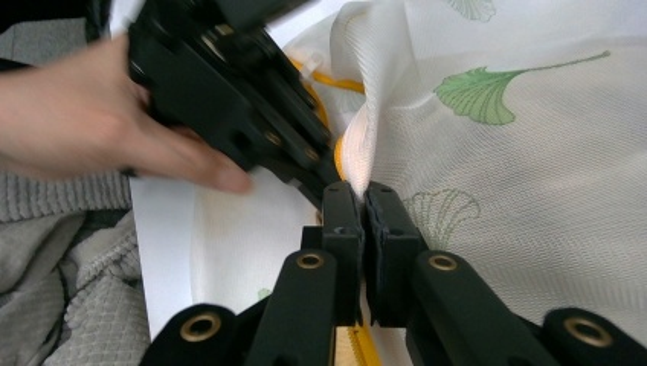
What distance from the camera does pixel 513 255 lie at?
0.465ft

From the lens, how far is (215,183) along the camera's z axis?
169mm

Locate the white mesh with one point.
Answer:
[359,153]

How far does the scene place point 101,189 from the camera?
28.5 cm

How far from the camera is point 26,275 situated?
0.783ft

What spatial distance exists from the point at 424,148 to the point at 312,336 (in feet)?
0.43

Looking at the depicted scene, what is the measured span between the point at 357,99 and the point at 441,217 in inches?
3.62

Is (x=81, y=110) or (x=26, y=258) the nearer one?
(x=81, y=110)

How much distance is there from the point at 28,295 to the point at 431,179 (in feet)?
0.90

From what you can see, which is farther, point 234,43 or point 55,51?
point 55,51

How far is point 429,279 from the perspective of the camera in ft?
0.21

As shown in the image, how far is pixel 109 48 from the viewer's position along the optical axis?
0.15 meters

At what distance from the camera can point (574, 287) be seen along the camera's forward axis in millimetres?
136

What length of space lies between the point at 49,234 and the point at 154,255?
116 mm

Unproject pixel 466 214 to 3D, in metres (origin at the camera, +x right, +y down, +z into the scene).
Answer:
(0.066, 0.015, 0.154)

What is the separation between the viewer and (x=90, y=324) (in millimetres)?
217

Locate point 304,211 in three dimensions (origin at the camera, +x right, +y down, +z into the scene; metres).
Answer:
(-0.012, 0.018, 0.207)

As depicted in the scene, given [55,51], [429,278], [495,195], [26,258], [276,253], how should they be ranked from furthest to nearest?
[55,51]
[26,258]
[276,253]
[495,195]
[429,278]
